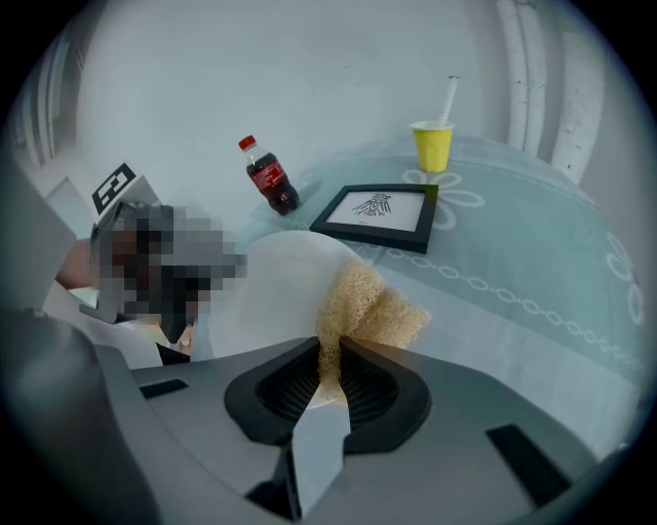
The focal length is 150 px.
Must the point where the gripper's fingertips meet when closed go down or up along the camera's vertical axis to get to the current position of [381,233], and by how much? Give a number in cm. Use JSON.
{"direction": "up", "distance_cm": 8.6}

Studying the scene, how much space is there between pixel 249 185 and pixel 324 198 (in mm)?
413

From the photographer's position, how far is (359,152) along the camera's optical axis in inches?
15.83

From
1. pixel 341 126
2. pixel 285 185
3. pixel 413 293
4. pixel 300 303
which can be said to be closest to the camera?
pixel 413 293

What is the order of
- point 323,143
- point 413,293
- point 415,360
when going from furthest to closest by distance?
point 323,143, point 413,293, point 415,360

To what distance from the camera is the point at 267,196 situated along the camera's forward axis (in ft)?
0.903

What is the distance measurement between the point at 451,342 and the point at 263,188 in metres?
0.333

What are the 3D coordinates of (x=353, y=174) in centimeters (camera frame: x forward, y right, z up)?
(31.2, 5.3, 19.4)

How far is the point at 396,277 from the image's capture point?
0.457 ft

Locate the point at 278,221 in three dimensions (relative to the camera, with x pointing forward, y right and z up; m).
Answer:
(0.305, -0.104, 0.085)

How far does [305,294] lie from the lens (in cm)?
16.1

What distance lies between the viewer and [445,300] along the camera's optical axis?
109 millimetres

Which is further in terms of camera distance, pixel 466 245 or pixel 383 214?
pixel 383 214

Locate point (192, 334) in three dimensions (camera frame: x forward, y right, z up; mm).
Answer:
(203, -236, -123)

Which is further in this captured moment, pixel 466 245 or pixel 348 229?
pixel 348 229

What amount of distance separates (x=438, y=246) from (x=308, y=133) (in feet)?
2.292

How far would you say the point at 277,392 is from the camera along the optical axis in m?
0.060

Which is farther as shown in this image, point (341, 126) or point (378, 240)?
point (341, 126)

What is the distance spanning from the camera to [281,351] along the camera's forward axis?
83 millimetres

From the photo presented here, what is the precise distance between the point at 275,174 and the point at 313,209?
94 mm

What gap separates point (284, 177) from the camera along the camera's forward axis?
10.45 inches

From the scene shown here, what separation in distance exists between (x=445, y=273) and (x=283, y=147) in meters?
0.784

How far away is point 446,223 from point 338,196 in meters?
0.165

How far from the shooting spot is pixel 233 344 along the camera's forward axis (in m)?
0.154

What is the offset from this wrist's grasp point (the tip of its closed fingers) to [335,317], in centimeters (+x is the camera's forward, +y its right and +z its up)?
(0.2, 1.1, 1.4)

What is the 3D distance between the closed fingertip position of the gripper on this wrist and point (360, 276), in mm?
55

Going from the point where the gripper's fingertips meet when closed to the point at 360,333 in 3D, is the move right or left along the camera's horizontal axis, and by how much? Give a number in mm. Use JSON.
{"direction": "right", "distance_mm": 31}
